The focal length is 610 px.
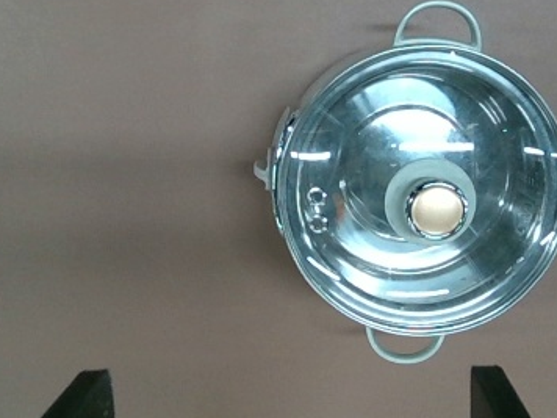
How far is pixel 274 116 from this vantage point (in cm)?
61.2

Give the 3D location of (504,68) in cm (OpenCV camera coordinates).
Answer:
(18.2, -11.3, 46.6)

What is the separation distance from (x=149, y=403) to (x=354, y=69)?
1.425 ft

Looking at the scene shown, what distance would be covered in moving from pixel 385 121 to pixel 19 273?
0.41 meters

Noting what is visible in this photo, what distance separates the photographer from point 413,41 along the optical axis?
471 mm

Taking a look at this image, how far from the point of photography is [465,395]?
663mm

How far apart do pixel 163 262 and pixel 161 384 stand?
0.14 meters

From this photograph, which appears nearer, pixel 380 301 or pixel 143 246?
pixel 380 301

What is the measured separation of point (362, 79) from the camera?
49.1 centimetres

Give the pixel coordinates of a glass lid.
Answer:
(421,190)

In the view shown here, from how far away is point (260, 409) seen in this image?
0.68 meters

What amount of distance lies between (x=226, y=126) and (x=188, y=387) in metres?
0.29

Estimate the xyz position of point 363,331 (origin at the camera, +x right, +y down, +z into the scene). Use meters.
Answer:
(0.092, 0.130, 0.656)

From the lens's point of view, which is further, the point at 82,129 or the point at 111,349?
the point at 111,349

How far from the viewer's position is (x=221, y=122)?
2.025 feet

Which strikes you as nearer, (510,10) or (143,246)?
(510,10)

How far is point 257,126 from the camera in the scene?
0.61 meters

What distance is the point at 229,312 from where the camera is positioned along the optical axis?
26.03 inches
